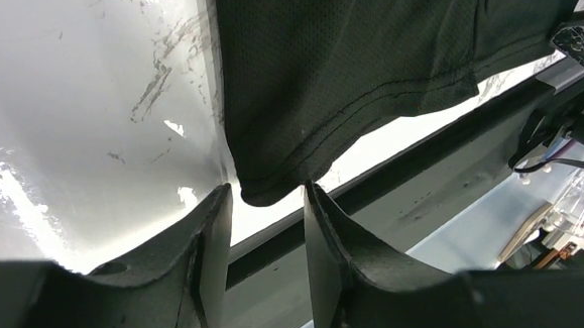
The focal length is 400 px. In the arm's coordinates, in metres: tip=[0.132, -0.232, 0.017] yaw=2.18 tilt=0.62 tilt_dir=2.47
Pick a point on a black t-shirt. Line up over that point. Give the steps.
Black t-shirt: at (368, 11)
Spot straight below the gripper: (256, 181)
Error right in the picture: about 0.047 m
Error up in the picture: about 0.057 m
Picture right, in the arm's axes = (cos(yaw), sin(yaw)) = (cos(2.18), sin(2.18)) = (-0.572, 0.820)
Picture up, in the arm's axes = (-sin(yaw), cos(yaw)) = (-0.820, -0.572)
Move = error right * picture right + error up * picture up = 0.047 * (-0.572, 0.820) + 0.057 * (-0.820, -0.572) = (-0.074, 0.006) m
New position = tip + move = (0.132, -0.232) + (-0.074, 0.006) = (0.058, -0.226) m
Length of the move = sqrt((-0.074)^2 + 0.006^2) = 0.074 m
Lined up to begin with (within 0.02 m)? 0.074 >= 0.02, so no
